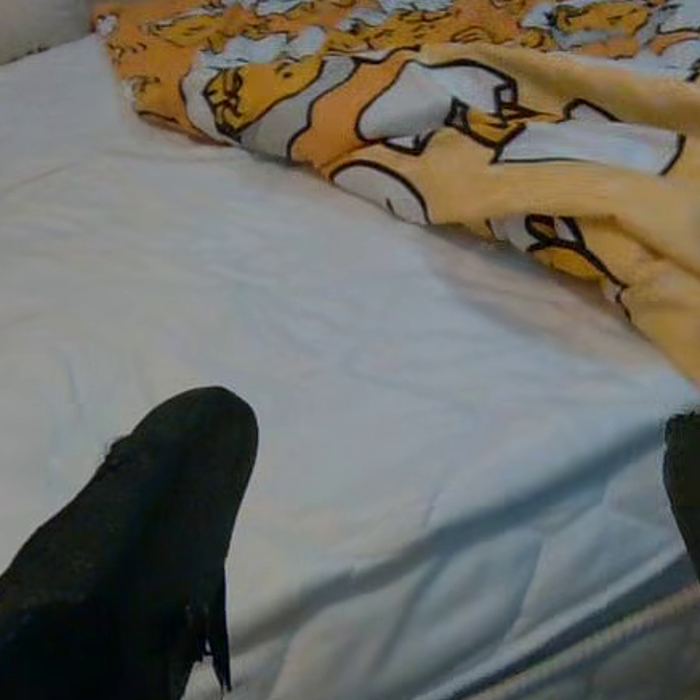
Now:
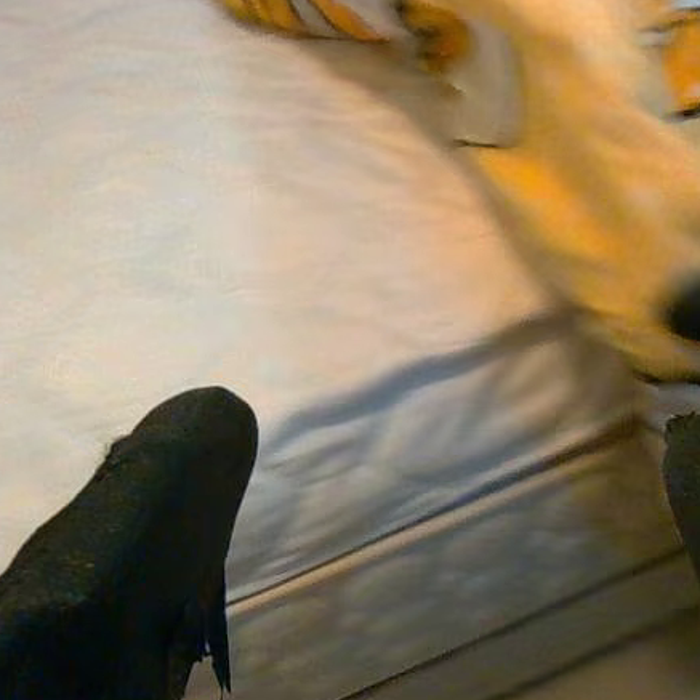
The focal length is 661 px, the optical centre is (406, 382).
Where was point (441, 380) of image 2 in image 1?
[364, 597]
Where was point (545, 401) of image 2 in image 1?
[491, 611]
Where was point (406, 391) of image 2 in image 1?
[322, 613]
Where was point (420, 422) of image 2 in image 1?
[341, 648]
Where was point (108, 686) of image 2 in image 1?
on the gripper
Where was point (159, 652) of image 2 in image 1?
on the gripper
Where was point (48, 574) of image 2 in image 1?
on the gripper
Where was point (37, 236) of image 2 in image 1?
out of view
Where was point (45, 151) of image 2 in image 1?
out of view
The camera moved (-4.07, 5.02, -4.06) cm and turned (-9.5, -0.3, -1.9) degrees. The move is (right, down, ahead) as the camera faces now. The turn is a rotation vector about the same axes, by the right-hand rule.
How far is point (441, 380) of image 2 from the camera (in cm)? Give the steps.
Same point in image 1: (364, 597)
Lens distortion: small
With the camera's turn undone = (364, 597) rotated by (9.5, 0.3, 1.9) degrees = (364, 480)
Disparity in y = 480 − 380 = 100 px
Pixels from centre = 480 − 382 = 98 px
Depth = (focal length × move down − pixels from centre × move ahead) ÷ disparity = (661 × 5.02 − 98 × (-4.06)) ÷ 100 = (3318.22 − (-397.88)) ÷ 100 = 3716.1 ÷ 100 = 37.2 cm
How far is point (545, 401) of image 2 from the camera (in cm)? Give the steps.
Same point in image 1: (491, 611)
Lens distortion: small
With the camera's turn undone = (491, 611) rotated by (9.5, 0.3, 1.9) degrees = (485, 497)
Disparity in y = 497 − 401 = 96 px
Pixels from centre = 497 − 382 = 115 px
Depth = (focal length × move down − pixels from centre × move ahead) ÷ disparity = (661 × 5.02 − 115 × (-4.06)) ÷ 96 = (3318.22 − (-466.9)) ÷ 96 = 3785.12 ÷ 96 = 39.4 cm
